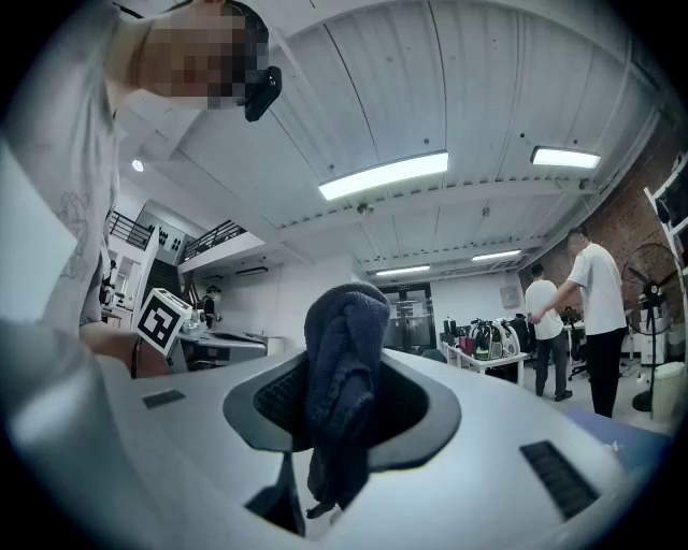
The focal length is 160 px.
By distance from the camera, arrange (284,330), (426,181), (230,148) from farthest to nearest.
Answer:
1. (284,330)
2. (426,181)
3. (230,148)

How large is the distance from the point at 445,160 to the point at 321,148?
1.19m

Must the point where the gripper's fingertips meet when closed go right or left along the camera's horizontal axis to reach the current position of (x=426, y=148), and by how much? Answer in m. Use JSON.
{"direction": "right", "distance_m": 0.867}

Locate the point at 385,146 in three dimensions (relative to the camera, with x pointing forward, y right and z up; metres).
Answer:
(1.400, 0.417, 1.271)

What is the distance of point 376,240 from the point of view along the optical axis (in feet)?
10.39

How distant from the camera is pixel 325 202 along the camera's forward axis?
2.20m

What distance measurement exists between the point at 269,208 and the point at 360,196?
1.39 meters

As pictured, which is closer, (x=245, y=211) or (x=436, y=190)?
(x=436, y=190)

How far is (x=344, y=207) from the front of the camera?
90.78 inches

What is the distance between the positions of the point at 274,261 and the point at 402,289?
4155 millimetres

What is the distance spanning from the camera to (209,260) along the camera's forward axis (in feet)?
11.88

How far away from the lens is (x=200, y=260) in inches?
152.31

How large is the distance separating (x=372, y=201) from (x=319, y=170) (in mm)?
856

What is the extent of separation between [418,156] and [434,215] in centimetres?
155.9

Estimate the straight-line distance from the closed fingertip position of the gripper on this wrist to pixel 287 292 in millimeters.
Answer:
4004

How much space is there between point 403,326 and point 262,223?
4924 mm

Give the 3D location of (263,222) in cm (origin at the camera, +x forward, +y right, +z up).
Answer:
(249.8, -135.6, 79.7)

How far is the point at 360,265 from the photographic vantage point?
4118mm

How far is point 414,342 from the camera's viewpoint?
474.1 centimetres

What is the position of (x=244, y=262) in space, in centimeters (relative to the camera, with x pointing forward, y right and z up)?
(410.5, -279.8, 21.3)

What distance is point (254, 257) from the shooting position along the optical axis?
3801 mm

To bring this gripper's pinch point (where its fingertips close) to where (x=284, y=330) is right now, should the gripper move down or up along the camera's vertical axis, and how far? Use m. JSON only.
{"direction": "down", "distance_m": 1.339}

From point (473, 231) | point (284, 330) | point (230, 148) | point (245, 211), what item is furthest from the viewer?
point (284, 330)

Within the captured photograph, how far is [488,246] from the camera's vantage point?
122.44 inches

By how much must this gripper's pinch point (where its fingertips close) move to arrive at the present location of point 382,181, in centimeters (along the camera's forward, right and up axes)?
(124.0, 34.8, 86.7)

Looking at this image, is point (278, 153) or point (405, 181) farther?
point (405, 181)

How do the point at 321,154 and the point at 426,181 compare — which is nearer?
the point at 321,154
